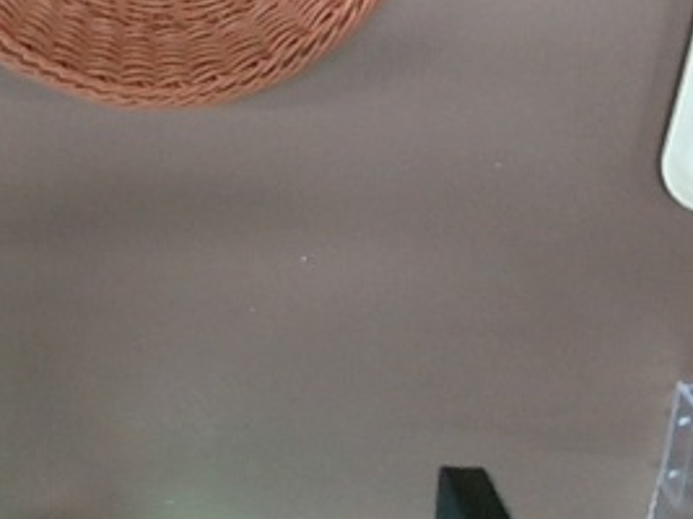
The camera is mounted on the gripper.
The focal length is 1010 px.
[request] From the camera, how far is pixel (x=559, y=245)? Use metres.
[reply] Maybe 0.656 metres.
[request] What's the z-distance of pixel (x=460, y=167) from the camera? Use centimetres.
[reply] I'd say 62.9 centimetres.
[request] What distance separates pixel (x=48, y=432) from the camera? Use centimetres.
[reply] It's 69.5 centimetres away.
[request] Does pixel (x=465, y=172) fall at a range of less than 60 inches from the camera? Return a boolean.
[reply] true
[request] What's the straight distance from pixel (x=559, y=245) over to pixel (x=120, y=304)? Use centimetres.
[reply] About 28.4 centimetres apart.
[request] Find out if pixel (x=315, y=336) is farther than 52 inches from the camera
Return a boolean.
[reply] false
